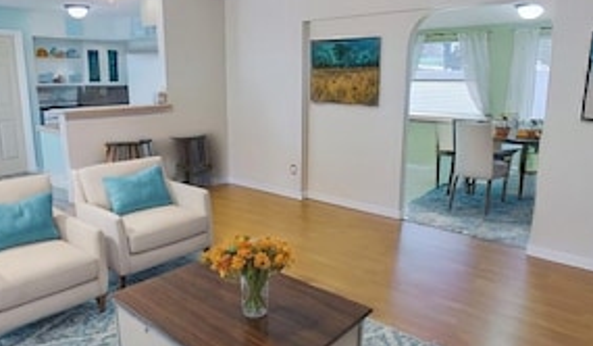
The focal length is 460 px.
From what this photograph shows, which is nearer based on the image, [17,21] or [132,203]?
[132,203]

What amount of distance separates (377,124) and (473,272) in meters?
1.80

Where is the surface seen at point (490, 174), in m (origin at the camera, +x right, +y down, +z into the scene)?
(1.93, 0.00, 4.66)

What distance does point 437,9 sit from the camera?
3.99m

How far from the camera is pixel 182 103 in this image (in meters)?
5.50

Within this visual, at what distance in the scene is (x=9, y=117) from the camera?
632 cm

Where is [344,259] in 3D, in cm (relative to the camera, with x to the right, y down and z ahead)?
(37, 67, 364)

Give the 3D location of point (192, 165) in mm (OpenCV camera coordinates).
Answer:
(-1282, -103, 5517)

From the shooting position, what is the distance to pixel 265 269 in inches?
75.6

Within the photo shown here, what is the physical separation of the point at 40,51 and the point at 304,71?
4595 mm

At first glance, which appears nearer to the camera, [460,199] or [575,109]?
[575,109]

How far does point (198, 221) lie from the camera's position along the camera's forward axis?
3.33 m

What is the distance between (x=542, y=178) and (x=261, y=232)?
7.81ft

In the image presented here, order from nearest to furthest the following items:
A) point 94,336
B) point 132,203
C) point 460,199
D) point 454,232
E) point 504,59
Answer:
1. point 94,336
2. point 132,203
3. point 454,232
4. point 460,199
5. point 504,59

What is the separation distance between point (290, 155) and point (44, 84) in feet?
14.5

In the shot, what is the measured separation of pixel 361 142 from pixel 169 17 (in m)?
2.63

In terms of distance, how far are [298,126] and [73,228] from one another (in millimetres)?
2931

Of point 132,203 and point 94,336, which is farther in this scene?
point 132,203

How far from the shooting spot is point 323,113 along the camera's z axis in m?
5.07

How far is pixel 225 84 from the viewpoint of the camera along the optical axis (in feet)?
19.2

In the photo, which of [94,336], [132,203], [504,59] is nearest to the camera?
[94,336]

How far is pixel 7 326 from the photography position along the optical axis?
2.33 meters

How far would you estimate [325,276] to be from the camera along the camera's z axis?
11.0 ft
